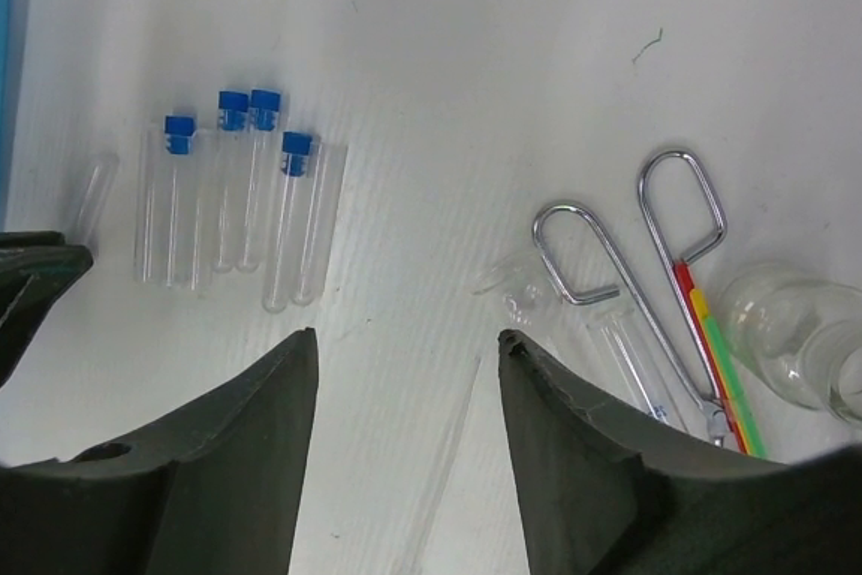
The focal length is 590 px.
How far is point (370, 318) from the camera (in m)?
0.277
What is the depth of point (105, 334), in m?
0.298
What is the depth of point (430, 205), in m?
0.265
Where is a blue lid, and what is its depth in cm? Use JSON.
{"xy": [180, 128], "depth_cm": 26.5}
